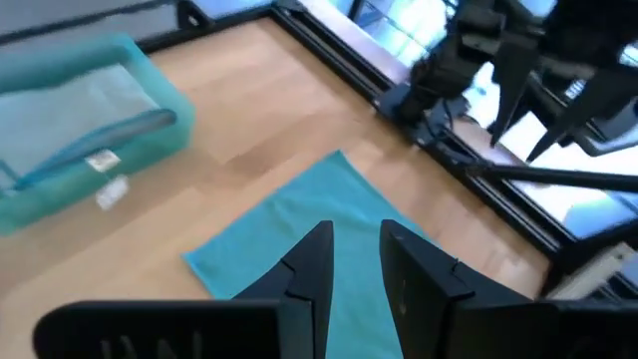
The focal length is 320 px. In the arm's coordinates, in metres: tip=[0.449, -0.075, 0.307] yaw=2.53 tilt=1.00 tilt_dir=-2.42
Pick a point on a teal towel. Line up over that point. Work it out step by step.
Teal towel: at (331, 193)
Going straight down, the gripper lands at: (235, 353)
Gap right in the image ≈ 0.109 m
Gap up in the image ≈ 0.219 m
Image right, in the arm's axes = (cos(yaw), sin(yaw)) = (cos(2.53), sin(2.53)) = (-0.819, 0.574)
Image up, in the arm's axes = (-sin(yaw), cos(yaw)) = (-0.574, -0.819)
Move = gap right · image right + gap up · image up = 0.109 · (-0.819, 0.574) + 0.219 · (-0.574, -0.819) = (-0.215, -0.117) m
Goal = tip + move = (0.449, -0.075) + (-0.215, -0.117) = (0.234, -0.192) m
Length of the move = √((-0.215)² + (-0.117)²) = 0.245 m
Lined up before the move (within 0.02 m)? 0.245 ≥ 0.02, so no
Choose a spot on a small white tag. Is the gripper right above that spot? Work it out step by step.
Small white tag: at (114, 190)
Going straight down, the gripper lands at: (235, 353)
Gap right in the image ≈ -0.161 m
Gap up in the image ≈ 0.149 m
Image right, in the arm's axes = (cos(yaw), sin(yaw)) = (cos(2.53), sin(2.53)) = (-0.819, 0.574)
Image up, in the arm's axes = (-sin(yaw), cos(yaw)) = (-0.574, -0.819)
Move = gap right · image right + gap up · image up = -0.161 · (-0.819, 0.574) + 0.149 · (-0.574, -0.819) = (0.046, -0.214) m
Goal = tip + move = (0.449, -0.075) + (0.046, -0.214) = (0.495, -0.289) m
Length of the move = √(0.046² + (-0.214)²) = 0.219 m
Lined up (within 0.02 m)? 0.219 ≥ 0.02, so no
